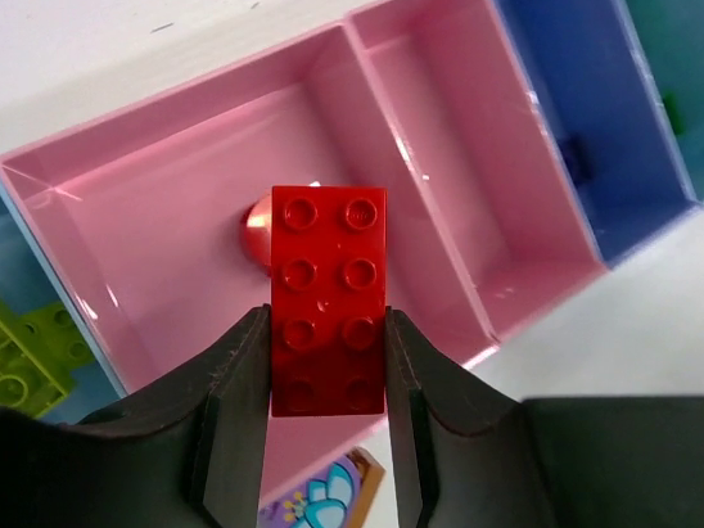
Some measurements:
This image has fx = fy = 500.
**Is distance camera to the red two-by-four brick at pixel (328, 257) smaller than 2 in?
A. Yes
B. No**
B

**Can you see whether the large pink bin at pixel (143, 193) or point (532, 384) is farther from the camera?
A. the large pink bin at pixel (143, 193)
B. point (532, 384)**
B

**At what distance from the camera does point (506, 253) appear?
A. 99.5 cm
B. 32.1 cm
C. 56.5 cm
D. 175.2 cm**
B

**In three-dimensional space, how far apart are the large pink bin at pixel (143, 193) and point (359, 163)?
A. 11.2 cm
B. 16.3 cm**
A

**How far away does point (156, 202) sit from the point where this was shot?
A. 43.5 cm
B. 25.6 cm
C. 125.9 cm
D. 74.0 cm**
B

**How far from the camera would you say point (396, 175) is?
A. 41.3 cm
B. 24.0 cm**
B

